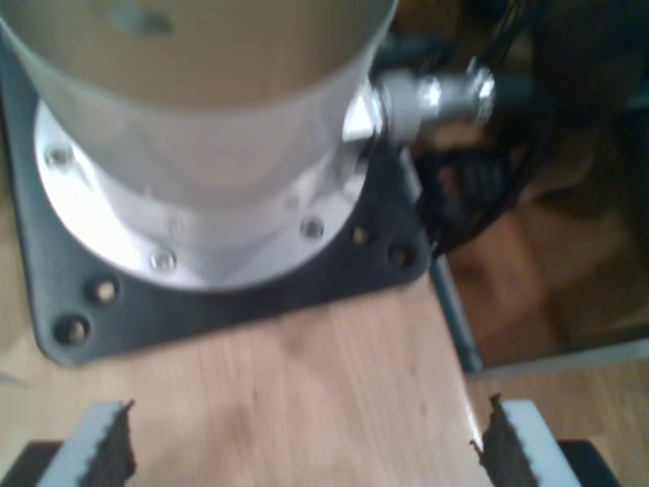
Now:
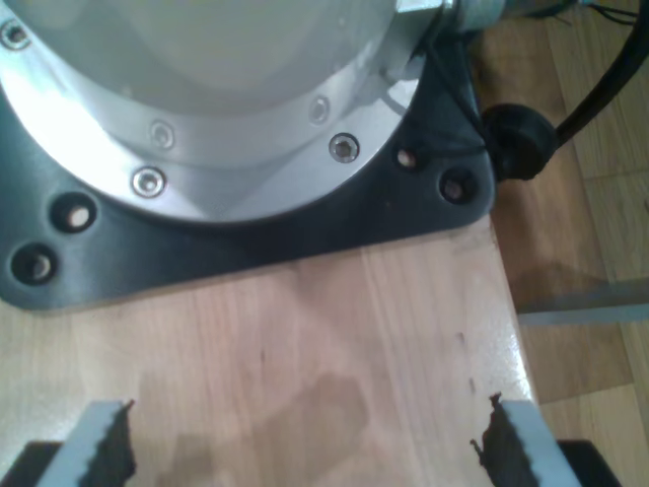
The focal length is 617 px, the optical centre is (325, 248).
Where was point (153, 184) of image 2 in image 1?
[166, 262]
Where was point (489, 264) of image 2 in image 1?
[430, 311]
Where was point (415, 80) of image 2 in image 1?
[362, 177]
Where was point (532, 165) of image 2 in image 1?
[458, 232]
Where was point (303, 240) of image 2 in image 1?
[283, 298]
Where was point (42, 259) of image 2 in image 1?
[76, 325]
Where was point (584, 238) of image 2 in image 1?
[543, 294]
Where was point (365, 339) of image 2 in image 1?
[336, 376]
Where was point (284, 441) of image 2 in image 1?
[275, 463]
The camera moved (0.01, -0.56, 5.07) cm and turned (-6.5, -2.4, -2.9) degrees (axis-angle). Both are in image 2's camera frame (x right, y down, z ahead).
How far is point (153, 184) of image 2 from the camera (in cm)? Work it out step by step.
Match in image 1: (166, 262)
Lens distortion: small
Corrected for the turn = (166, 262) rotated by (6.5, 2.4, 2.9) degrees = (194, 185)
Shift in x = 194 - 153 = 41 px
Pixels from centre = 194 - 325 = -131 px
Depth = (focal length * move right - pixels from centre * move ahead) / shift = (617 * 0.01 - (-131) * 5.07) / 41 = (6.17 - (-664.17)) / 41 = 670.34 / 41 = 16.3 cm
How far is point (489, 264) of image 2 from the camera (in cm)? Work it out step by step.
Match in image 1: (430, 311)
Lens distortion: small
Corrected for the turn = (430, 311) rotated by (6.5, 2.4, 2.9) degrees = (455, 247)
Shift in x = 455 - 489 = -34 px
Pixels from centre = 455 - 325 = 130 px
Depth = (focal length * move right - pixels from centre * move ahead) / shift = (617 * 0.01 - 130 * 5.07) / (-34) = (6.17 - 659.1) / (-34) = -652.93 / (-34) = 19.2 cm
